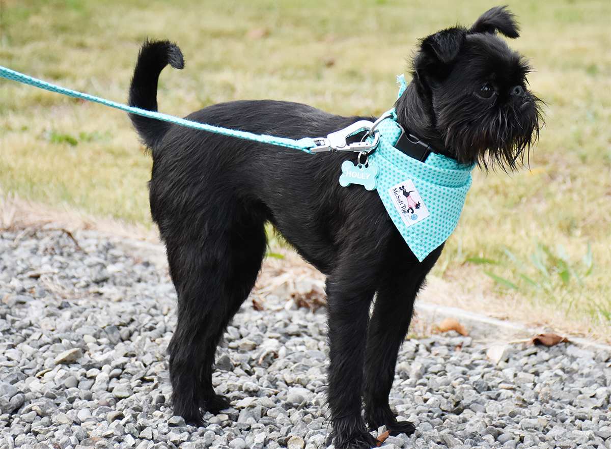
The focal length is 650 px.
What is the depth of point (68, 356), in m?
3.477
